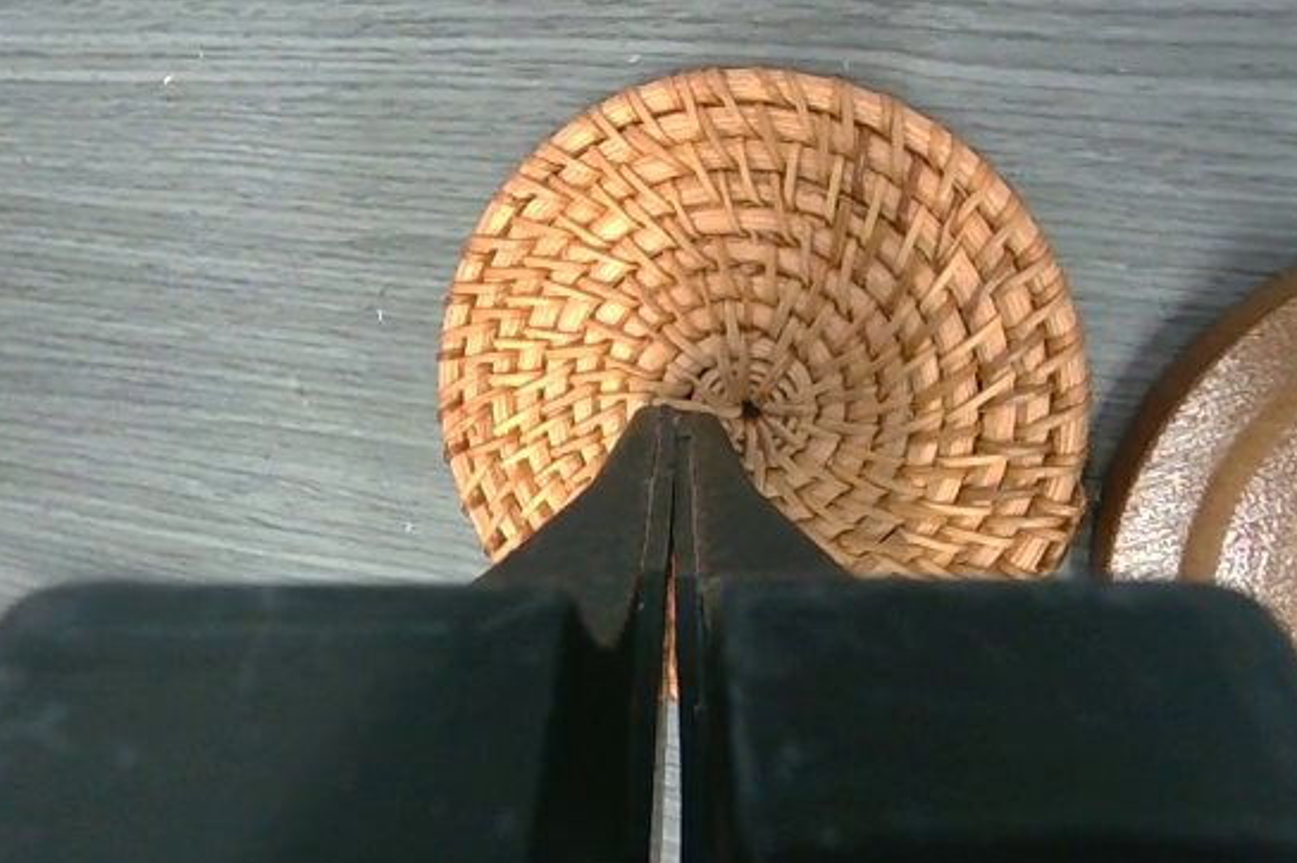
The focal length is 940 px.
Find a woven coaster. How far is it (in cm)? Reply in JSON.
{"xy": [773, 251], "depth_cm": 14.4}
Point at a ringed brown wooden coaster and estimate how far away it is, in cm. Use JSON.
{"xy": [1286, 470], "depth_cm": 12.7}
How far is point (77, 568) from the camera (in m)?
0.200
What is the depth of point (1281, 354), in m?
0.124
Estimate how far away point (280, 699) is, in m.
0.032
